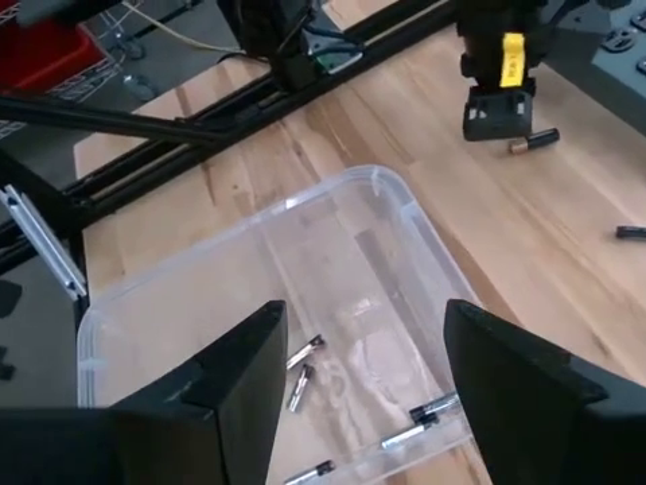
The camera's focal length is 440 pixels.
### Estimate the distance between the camera and the point at x=256, y=201. Use m.
0.536 m.

### Estimate the distance between the camera and the point at x=6, y=227. Use m.
0.628 m.

### Estimate the distance between the camera and the point at x=69, y=42. Use m.
2.087 m.

### Estimate the distance between the camera and the point at x=237, y=330. Use m.
0.085 m.

### Estimate the distance between the camera and the point at x=284, y=178. Use m.
0.538 m.

### Estimate the distance between the camera and the point at x=26, y=249. Use m.
0.606 m.

